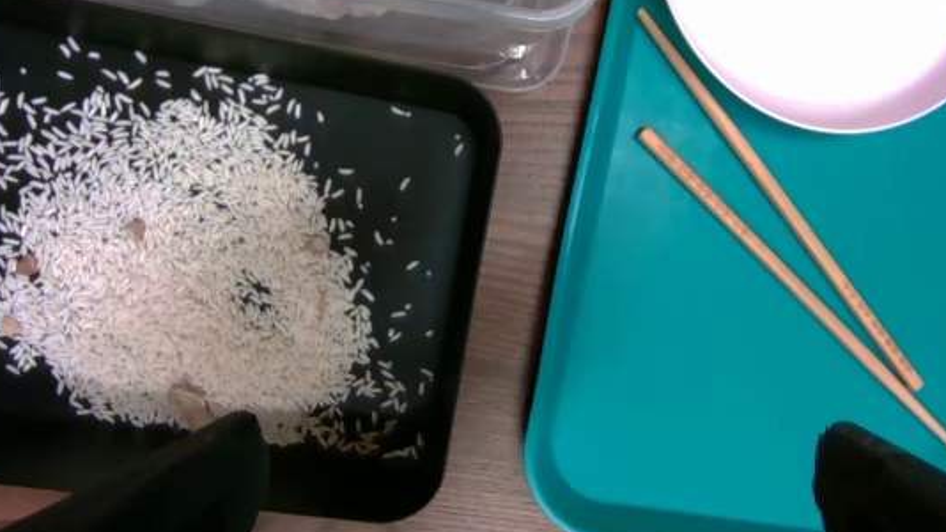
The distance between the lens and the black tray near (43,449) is 24.9 centimetres.
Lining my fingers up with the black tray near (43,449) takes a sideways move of 21.8 centimetres left.
